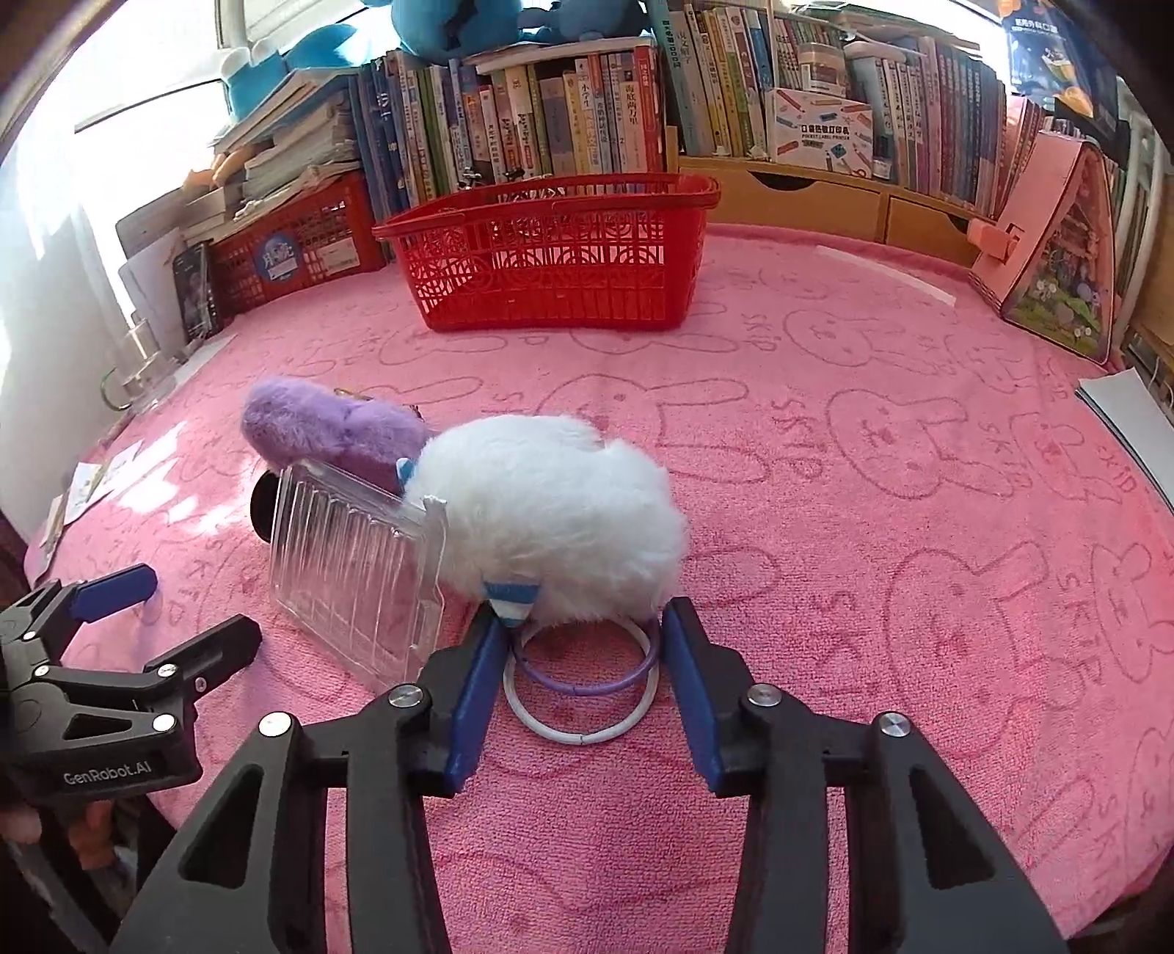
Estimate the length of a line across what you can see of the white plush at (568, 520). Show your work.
Real size: about 6.3 cm
Edge pixels: (448, 520), (684, 520)
Apparent size = 684 - 448 = 236 px
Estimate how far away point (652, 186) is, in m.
0.291
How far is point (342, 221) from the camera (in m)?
0.439
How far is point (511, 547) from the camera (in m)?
0.106
